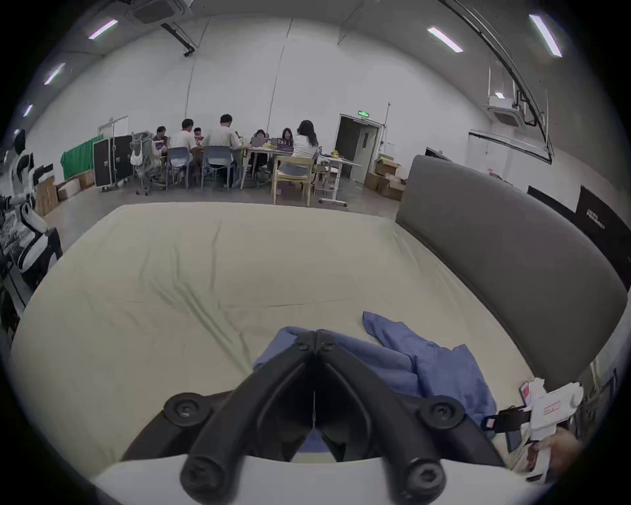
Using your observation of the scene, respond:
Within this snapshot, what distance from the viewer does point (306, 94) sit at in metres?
4.175

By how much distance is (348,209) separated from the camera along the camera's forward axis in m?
3.107

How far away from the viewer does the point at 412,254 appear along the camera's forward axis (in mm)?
846

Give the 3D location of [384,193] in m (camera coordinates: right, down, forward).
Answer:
(1.994, -1.753, 5.053)

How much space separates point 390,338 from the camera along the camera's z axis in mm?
396

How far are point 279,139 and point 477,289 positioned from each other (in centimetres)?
347.6

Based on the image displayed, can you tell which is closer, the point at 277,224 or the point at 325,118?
the point at 277,224

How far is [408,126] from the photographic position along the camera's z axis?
520.0 cm

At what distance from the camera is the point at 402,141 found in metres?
5.520

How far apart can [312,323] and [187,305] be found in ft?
1.045

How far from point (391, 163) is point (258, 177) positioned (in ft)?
13.392

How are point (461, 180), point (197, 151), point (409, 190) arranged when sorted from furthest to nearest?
point (197, 151)
point (409, 190)
point (461, 180)

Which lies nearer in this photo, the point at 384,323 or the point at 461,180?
the point at 384,323

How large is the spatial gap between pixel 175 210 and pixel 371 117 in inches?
251.91

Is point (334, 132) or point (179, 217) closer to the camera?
point (179, 217)

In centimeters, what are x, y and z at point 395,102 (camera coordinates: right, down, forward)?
(273.0, -517.5, 463.5)

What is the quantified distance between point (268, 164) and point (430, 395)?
14.951ft

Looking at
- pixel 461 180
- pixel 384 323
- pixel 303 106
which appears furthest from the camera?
pixel 303 106

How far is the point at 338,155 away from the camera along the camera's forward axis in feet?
9.510

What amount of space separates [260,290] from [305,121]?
2.603 meters

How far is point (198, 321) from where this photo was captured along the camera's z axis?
35.9 cm

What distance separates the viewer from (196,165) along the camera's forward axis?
2625mm

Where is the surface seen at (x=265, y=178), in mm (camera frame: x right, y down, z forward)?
(-1136, -1705, 3929)
